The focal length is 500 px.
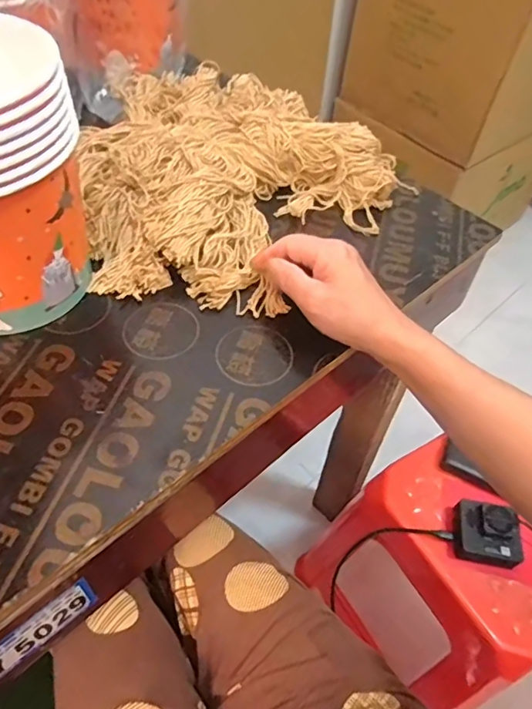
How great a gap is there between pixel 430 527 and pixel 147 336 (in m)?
0.488

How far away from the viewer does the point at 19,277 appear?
1.210ft

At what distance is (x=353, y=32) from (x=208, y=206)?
3.612 ft

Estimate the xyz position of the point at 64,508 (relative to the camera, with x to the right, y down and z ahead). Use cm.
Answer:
(-13.1, 10.0, 32.6)

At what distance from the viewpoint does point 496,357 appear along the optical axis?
158.2cm

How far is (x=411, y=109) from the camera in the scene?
132.8 centimetres

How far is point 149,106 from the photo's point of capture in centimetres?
61.4

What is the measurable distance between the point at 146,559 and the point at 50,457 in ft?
0.765

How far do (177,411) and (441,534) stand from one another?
46.4 centimetres

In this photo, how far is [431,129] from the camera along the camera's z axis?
133.2 cm

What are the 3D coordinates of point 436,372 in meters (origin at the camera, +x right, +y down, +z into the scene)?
(0.129, 0.014, 0.380)

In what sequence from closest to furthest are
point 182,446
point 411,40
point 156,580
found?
point 182,446 < point 156,580 < point 411,40

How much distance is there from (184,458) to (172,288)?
171 mm

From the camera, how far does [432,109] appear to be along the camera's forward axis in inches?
50.61

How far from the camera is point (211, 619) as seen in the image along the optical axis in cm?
50.3

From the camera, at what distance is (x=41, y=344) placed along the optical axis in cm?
41.1

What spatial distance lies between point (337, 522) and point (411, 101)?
1.085 metres

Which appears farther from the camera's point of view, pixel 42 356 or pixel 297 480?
pixel 297 480

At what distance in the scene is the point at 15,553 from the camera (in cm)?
30.7

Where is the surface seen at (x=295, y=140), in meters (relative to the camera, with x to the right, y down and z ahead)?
(0.032, -0.227, 0.533)

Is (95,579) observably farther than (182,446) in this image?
Yes

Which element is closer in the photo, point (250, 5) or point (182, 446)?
point (182, 446)

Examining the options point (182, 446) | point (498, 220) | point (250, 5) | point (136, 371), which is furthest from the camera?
point (498, 220)
